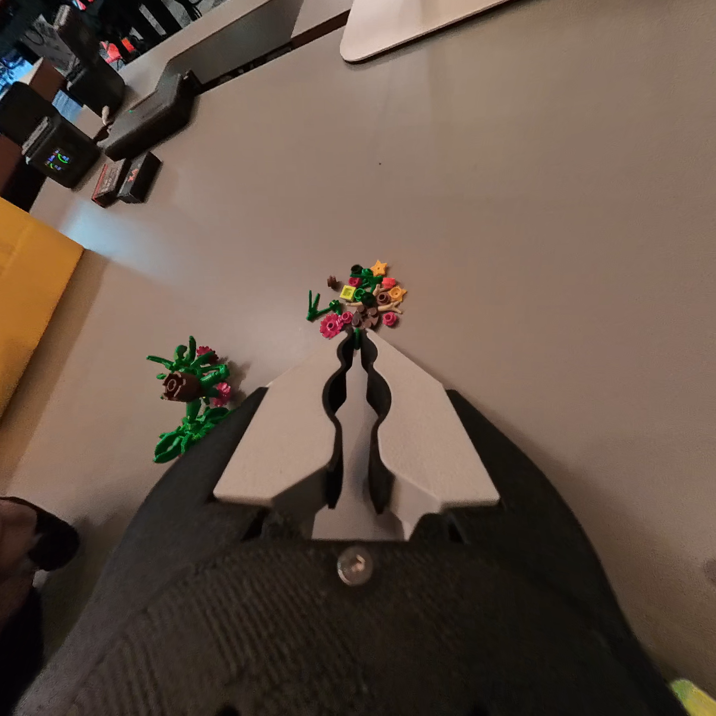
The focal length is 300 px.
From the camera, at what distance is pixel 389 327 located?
163 millimetres

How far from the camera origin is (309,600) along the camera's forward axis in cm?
4.6

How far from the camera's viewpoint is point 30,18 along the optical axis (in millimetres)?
1515

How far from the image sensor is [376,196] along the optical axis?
194 mm

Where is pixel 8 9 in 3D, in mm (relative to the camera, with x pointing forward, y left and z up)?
(1541, 1794, 1786)

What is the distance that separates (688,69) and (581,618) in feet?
0.738

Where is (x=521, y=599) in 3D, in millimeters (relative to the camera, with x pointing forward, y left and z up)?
(46, -25, -37)

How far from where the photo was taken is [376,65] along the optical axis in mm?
232

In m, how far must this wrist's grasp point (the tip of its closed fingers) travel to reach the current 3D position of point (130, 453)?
0.201

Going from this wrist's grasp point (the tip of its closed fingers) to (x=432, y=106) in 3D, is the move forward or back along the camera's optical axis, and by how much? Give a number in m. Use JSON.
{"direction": "forward", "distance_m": 0.043}

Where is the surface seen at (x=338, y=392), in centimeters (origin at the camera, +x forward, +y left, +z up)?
(10.5, 0.7, -1.2)

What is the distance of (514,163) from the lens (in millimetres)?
160

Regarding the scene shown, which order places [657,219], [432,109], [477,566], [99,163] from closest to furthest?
[477,566] < [657,219] < [432,109] < [99,163]

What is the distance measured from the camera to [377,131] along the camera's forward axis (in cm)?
21.1

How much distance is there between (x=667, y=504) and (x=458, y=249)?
0.131 m

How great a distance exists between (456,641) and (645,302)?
13.9 centimetres

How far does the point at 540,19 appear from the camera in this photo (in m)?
0.179

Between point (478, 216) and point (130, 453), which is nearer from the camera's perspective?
point (478, 216)

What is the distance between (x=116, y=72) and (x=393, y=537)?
74.5 centimetres

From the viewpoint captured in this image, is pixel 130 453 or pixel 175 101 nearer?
pixel 130 453

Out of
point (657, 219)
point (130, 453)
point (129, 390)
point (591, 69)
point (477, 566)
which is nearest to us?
point (477, 566)

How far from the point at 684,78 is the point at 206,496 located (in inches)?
9.78

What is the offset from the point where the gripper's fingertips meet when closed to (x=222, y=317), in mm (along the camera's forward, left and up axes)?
(70, 100, 15)

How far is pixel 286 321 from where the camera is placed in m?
0.195

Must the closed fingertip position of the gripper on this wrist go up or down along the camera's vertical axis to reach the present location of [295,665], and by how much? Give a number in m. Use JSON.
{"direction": "down", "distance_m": 0.055}

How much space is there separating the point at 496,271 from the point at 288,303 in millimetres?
125

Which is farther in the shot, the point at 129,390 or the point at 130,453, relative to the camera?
the point at 129,390
